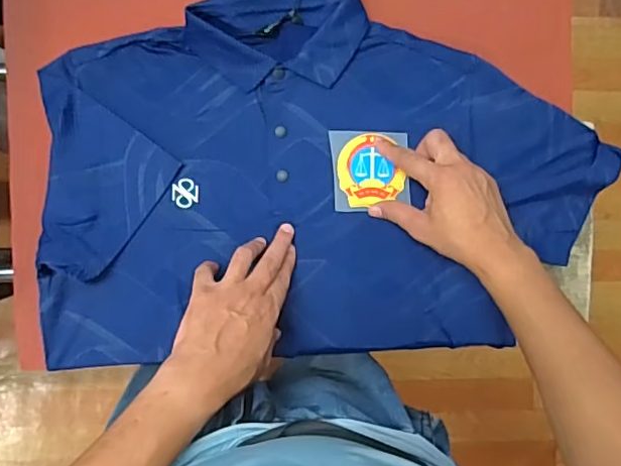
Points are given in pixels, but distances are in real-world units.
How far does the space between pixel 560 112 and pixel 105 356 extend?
55.7 centimetres

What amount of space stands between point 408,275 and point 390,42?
0.25 m

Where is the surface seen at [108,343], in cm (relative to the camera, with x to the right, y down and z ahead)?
(-21.1, 11.5, 59.3)

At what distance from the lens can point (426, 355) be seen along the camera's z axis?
1449 mm

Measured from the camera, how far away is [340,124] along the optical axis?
59.4 centimetres

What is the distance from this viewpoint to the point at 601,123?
1.45m

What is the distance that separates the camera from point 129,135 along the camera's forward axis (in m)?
0.58

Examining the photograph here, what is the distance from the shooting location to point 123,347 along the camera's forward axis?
23.40 inches

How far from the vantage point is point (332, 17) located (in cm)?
57.6

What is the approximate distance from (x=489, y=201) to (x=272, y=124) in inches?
9.20

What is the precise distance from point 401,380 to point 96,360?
1.00 metres

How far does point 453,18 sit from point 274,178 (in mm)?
269

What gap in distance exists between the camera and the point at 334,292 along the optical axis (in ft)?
1.98

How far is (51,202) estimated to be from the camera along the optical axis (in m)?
0.57

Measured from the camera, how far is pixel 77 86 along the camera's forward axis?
1.874 feet

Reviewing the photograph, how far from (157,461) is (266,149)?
319mm

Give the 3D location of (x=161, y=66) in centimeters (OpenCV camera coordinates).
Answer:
(-15.3, -17.2, 57.5)

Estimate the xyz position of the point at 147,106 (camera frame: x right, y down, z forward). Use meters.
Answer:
(-0.168, -0.131, 0.578)

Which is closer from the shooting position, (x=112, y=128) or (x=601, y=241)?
(x=112, y=128)

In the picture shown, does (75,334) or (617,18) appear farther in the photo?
(617,18)

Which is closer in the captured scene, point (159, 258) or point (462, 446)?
point (159, 258)
